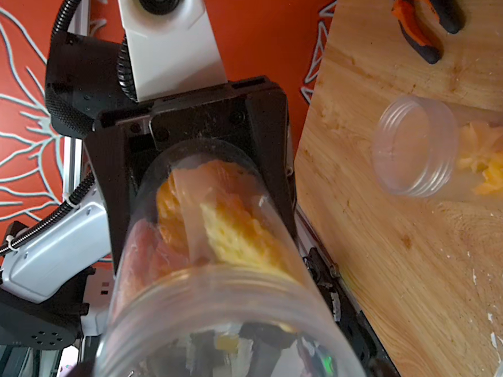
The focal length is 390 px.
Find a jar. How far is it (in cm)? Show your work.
Location: (451, 152)
Endpoints: (473, 200), (484, 110)
Span in pixels = √((484 − 473)² + (200 − 110)²) = 91 px
Real span ≈ 6.0 cm
Depth = focal length × real span ÷ span in pixels = 390 × 6.0 ÷ 91 = 25.7 cm
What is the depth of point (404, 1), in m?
0.453
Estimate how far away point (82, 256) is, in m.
0.399
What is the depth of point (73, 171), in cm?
73.5
